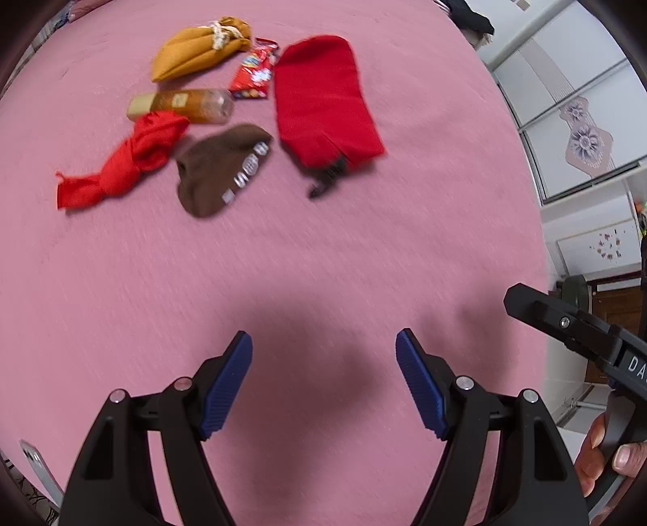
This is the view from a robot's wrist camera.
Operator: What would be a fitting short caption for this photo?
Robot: Gripper facing small items on a pink bedspread
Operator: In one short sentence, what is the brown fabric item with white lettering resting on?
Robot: It is resting on a pink cover.
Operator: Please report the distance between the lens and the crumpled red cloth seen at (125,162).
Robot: Depth: 15.0 centimetres.
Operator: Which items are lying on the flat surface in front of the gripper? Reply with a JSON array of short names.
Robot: ["yellow cloth pouch", "red snack packet", "bottle of amber liquid", "twisted red cloth", "brown fabric item with white lettering", "red drawstring bag"]
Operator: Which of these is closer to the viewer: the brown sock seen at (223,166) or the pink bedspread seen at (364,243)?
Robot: Pretty sure it's the brown sock.
